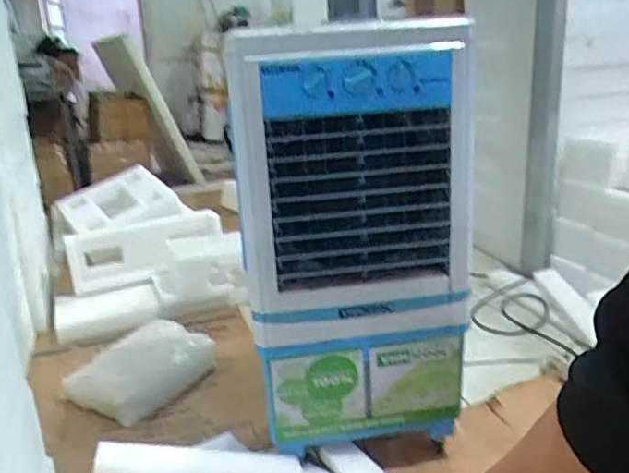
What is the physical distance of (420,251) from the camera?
121.5 centimetres

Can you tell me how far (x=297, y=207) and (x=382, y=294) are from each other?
0.26 meters

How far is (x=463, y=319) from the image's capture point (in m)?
1.27

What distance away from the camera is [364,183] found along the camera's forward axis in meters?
1.16

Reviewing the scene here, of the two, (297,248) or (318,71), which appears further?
(297,248)

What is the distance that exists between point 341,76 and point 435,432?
851mm

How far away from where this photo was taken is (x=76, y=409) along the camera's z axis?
5.425 feet

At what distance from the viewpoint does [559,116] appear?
7.015 ft

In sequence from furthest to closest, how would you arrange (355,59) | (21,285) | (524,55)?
(524,55)
(21,285)
(355,59)

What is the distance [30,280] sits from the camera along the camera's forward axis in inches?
80.73

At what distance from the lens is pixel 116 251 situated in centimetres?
248.0

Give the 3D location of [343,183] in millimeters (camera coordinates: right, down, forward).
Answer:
(56, -104, 1157)

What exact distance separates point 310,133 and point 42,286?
147.3cm

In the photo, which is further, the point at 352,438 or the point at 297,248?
the point at 352,438

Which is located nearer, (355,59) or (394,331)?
(355,59)

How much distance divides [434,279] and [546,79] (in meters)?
1.26

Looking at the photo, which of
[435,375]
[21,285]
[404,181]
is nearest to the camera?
[404,181]

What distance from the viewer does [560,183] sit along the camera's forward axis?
217.1cm

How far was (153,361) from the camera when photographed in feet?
5.71

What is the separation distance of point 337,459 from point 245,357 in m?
0.56

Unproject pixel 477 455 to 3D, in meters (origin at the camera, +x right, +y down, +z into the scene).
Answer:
(0.383, 0.514, 1.389)

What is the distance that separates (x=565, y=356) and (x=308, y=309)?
0.87 m

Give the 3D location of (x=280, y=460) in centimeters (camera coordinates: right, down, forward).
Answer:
(-7.7, 50.3, 133.0)
